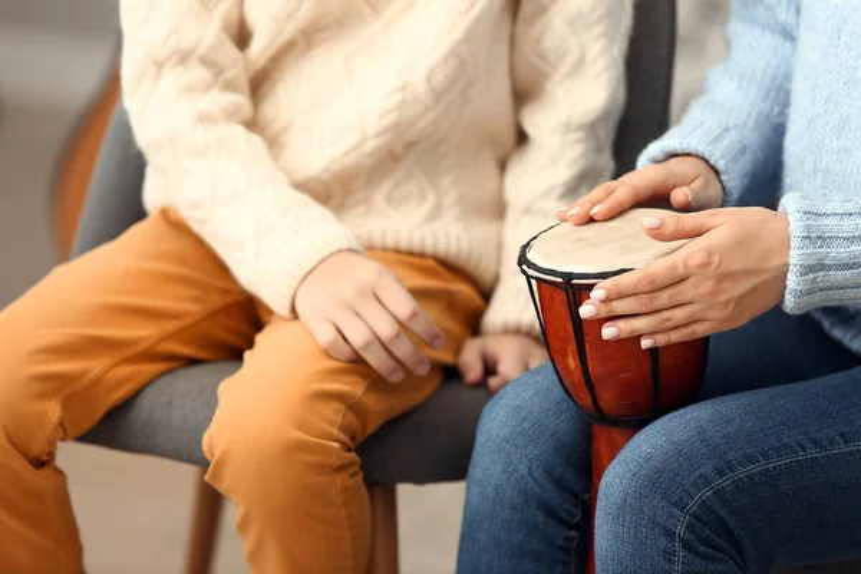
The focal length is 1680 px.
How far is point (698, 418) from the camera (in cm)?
129.8
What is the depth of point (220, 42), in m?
1.560
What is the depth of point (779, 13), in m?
1.520
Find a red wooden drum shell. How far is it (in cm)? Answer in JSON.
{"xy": [616, 362], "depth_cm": 132.8}
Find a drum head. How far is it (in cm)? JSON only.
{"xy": [596, 248], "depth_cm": 131.8}
